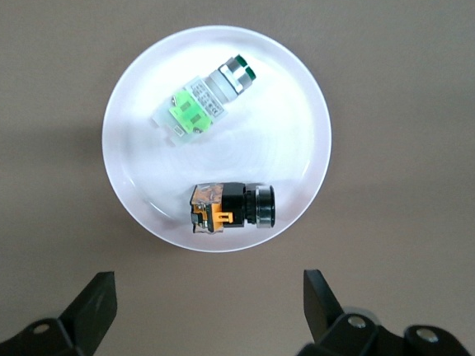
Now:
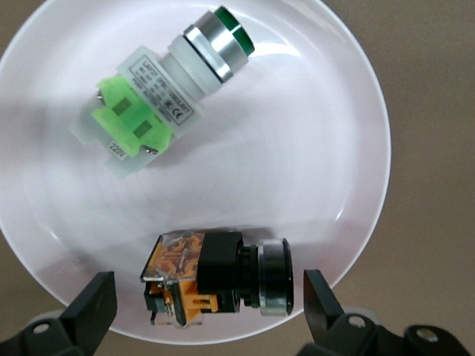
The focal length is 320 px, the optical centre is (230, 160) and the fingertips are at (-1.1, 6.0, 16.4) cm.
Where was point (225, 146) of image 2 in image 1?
[237, 132]
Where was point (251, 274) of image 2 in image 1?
[252, 202]
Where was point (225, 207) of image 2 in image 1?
[235, 169]
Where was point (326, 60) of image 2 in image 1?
[295, 85]
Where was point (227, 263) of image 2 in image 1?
[238, 196]
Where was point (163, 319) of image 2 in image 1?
[200, 229]
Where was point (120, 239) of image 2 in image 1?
[171, 187]
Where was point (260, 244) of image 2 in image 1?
[256, 188]
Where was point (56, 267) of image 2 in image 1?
[134, 201]
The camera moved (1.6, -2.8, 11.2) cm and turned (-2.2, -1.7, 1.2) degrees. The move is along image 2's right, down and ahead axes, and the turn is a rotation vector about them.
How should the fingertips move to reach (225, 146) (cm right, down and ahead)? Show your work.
In image 1: (237, 132)
Lens distortion: small
Without the rotation = (237, 132) rotated by (2.2, 1.7, -1.2) degrees = (246, 119)
Disparity in y = 119 - 146 = -27 px
Pixels from centre = 119 - 160 = -41 px
Depth = (focal length * move down - pixels from centre * move ahead) / disparity = (320 * (-2.8) - (-41) * 11.2) / (-27) = (-896 - (-459.2)) / (-27) = -436.8 / (-27) = 16.2 cm
Right of the camera = (x - centre x) * depth / focal length = (225 - 230) * 16.2 / 320 = -0.3 cm
Down from the camera = (y - centre y) * depth / focal length = (146 - 160) * 16.2 / 320 = -0.7 cm
From the fingertips = (right, down, depth) - fingertips = (-0.3, -0.7, 16.2) - (-1.1, 6.0, 16.4) = (0.8, -6.7, -0.2) cm
If I closed now, would that point be between the fingertips? no
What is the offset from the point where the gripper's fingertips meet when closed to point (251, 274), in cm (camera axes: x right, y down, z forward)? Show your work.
In image 1: (252, 202)
Lens distortion: small
Without the rotation = (252, 202) rotated by (2.2, 1.7, -1.2) degrees = (262, 189)
Disparity in y = 189 - 274 = -85 px
Pixels from centre = 189 - 160 = 29 px
Depth = (focal length * move down - pixels from centre * move ahead) / disparity = (320 * (-2.8) - 29 * 11.2) / (-85) = (-896 - 324.8) / (-85) = -1220.8 / (-85) = 14.4 cm
Right of the camera = (x - centre x) * depth / focal length = (251 - 230) * 14.4 / 320 = 0.9 cm
Down from the camera = (y - centre y) * depth / focal length = (274 - 160) * 14.4 / 320 = 5.1 cm
From the fingertips = (right, down, depth) - fingertips = (0.9, 5.1, 14.4) - (-1.1, 6.0, 16.4) = (2.0, -0.9, -2.0) cm
If I closed now, would that point be between the fingertips? maybe
